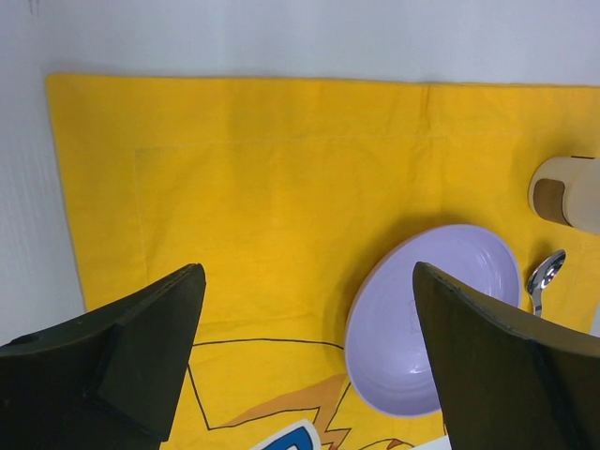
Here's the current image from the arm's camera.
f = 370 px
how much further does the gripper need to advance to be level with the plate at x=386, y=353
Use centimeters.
5.3cm.
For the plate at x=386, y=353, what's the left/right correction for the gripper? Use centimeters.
7.8cm to the right.
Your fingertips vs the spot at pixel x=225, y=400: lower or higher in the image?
Higher.
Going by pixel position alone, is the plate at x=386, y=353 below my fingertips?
Yes.
